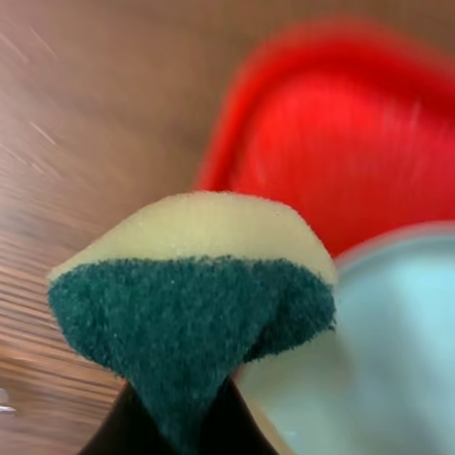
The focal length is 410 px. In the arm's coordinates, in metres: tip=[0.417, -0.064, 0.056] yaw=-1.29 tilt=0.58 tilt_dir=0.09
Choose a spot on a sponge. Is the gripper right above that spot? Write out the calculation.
Sponge: at (195, 297)
Going straight down, the gripper lands at: (178, 374)
Offset right in the picture ≈ -0.001 m
Offset up in the picture ≈ 0.020 m
Picture right, in the arm's axes = (cos(yaw), sin(yaw)) = (cos(-1.29), sin(-1.29)) = (0.277, -0.961)
Picture up, in the arm's axes = (-sin(yaw), cos(yaw)) = (0.961, 0.277)
Move = offset right · picture right + offset up · picture up = -0.001 · (0.277, -0.961) + 0.020 · (0.961, 0.277) = (0.019, 0.007) m
Target = tip + move = (0.417, -0.064) + (0.019, 0.007) = (0.436, -0.057) m
Distance to move = √(0.019² + 0.007²) = 0.02025 m
Lined up (within 0.02 m)? 0.02025 ≥ 0.02, so no
